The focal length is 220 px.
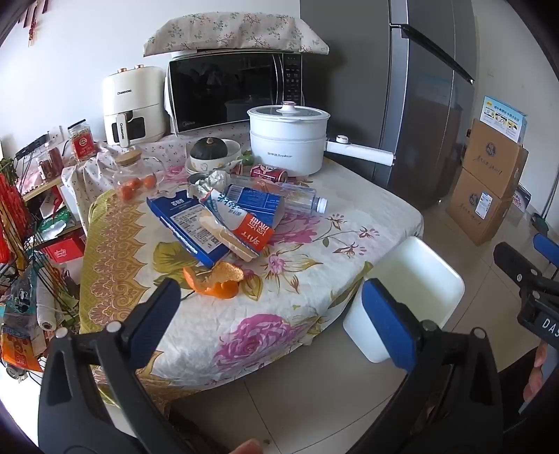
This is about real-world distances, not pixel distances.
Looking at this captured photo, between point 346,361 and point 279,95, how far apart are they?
2.808 feet

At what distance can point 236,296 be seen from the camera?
12.18 inches

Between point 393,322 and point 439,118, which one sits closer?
point 393,322

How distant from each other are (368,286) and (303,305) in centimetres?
21.8

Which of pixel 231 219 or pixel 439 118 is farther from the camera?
pixel 439 118

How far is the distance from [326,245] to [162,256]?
0.309 metres

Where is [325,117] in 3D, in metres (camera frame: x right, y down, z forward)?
(0.143, -0.266, 0.503)

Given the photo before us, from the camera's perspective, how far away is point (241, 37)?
1.547 feet

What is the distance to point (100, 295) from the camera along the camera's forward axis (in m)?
0.282

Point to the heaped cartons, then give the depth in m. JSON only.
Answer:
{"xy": [224, 220], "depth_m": 0.342}

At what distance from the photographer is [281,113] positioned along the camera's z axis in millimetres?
545

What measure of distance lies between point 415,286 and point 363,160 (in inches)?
19.22

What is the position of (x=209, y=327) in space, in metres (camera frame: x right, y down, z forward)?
(-0.085, 0.150, 0.264)

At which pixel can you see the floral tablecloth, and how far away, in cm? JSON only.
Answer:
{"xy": [314, 244], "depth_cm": 39.2}

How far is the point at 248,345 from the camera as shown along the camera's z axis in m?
0.265

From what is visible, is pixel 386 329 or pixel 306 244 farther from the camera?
pixel 306 244

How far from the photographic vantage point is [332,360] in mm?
474

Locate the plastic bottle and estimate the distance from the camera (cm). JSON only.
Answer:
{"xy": [290, 197], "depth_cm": 43.5}

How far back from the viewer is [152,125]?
622 millimetres

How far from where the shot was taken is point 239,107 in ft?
2.115
